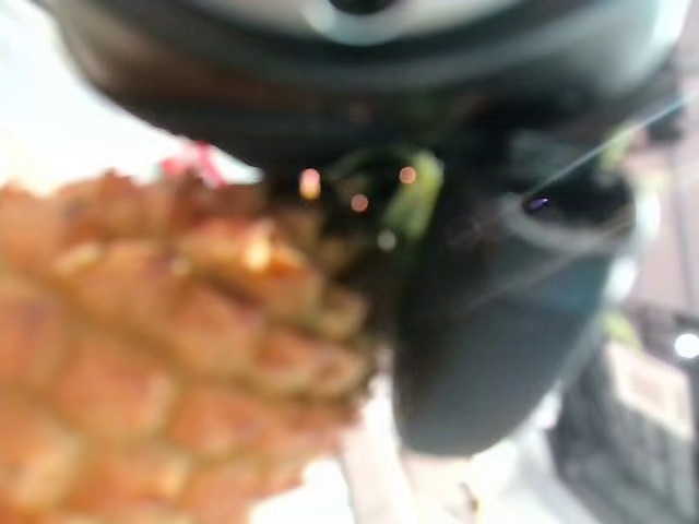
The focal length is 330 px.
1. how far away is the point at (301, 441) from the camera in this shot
7.2 centimeters.
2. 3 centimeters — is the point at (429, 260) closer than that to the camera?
No.
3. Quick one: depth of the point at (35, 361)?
6.1 centimeters.
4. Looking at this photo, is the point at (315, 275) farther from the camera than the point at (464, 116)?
Yes.
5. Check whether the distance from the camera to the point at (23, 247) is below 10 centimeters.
Yes.
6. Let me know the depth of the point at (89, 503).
6.5 centimeters.
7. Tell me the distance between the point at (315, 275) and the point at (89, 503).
6.4 centimeters.
